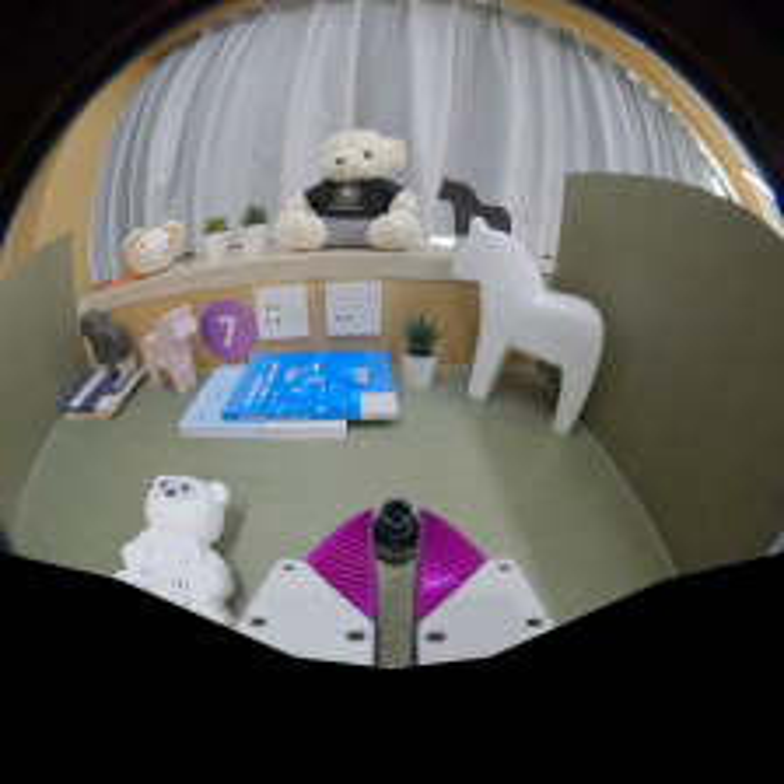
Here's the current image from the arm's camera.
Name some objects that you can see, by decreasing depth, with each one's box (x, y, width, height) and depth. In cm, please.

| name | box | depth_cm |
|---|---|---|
| potted succulent plant | [203, 217, 25, 45] | 48.3 |
| purple round sign | [200, 301, 59, 59] | 46.8 |
| potted succulent plant | [242, 203, 28, 56] | 46.5 |
| dark gray figurine | [438, 178, 73, 56] | 46.2 |
| potted succulent plant | [399, 315, 45, 73] | 45.6 |
| plush animal toy | [273, 130, 147, 122] | 44.7 |
| blue book | [224, 354, 175, 66] | 42.2 |
| pink horse figurine | [140, 304, 60, 88] | 39.8 |
| blue book | [178, 364, 168, 77] | 37.1 |
| white horse figurine | [452, 217, 154, 217] | 36.7 |
| white bear figurine | [116, 476, 118, 150] | 17.1 |

